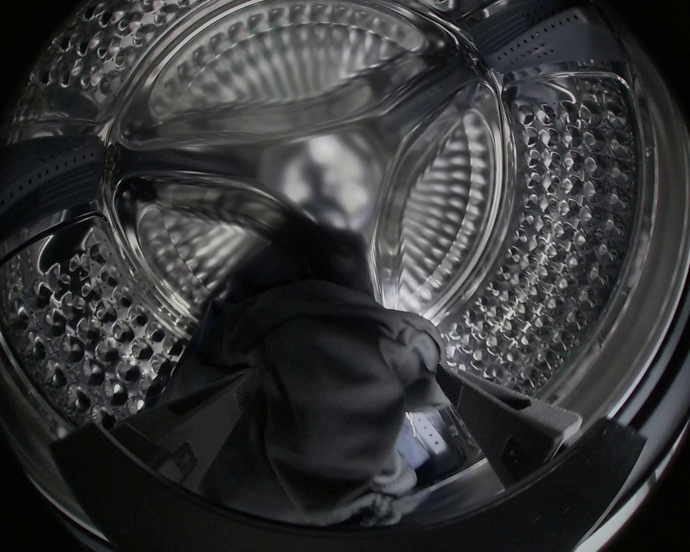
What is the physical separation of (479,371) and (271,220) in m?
0.301

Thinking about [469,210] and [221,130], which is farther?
[469,210]

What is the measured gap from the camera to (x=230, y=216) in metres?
0.147

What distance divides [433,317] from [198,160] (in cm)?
35.4

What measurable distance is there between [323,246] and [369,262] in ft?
0.151

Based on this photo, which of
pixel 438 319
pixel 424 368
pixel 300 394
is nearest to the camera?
pixel 300 394

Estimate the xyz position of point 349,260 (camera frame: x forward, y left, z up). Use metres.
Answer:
(0.168, -0.004, 0.013)

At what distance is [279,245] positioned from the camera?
0.534ft

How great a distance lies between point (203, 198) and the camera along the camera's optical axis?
0.135m

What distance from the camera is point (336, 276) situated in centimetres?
16.9

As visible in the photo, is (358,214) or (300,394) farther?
(358,214)

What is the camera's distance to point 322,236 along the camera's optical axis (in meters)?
0.156

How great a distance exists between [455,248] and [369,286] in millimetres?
162

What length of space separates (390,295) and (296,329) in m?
0.143

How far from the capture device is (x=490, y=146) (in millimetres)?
184

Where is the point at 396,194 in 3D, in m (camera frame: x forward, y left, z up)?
(0.156, -0.046, 0.072)

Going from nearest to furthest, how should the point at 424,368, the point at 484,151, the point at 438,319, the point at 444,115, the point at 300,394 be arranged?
1. the point at 300,394
2. the point at 424,368
3. the point at 444,115
4. the point at 484,151
5. the point at 438,319

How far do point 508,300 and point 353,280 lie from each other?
0.723 ft

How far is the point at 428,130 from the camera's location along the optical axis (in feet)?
0.446

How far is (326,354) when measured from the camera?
0.286 ft

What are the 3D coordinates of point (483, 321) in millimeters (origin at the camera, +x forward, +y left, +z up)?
(227, -199, -67)

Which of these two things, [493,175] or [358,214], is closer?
[358,214]

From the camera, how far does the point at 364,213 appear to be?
0.156 meters
